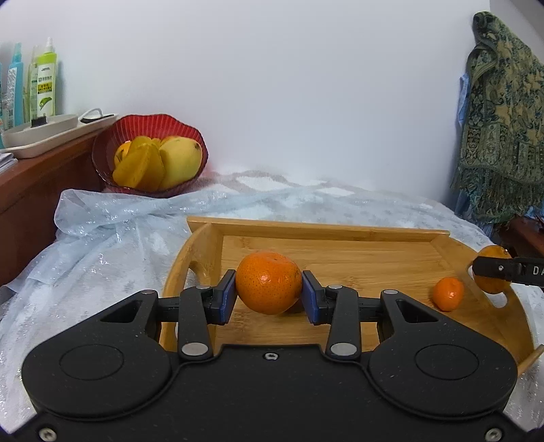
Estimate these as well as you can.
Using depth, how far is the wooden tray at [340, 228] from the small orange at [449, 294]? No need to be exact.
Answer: Roughly 16 cm in a straight line.
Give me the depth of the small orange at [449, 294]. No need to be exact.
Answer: 20 cm from the camera.
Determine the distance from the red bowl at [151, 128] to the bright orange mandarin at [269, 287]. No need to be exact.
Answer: About 47 cm, straight-line.
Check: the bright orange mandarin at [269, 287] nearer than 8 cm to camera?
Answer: no
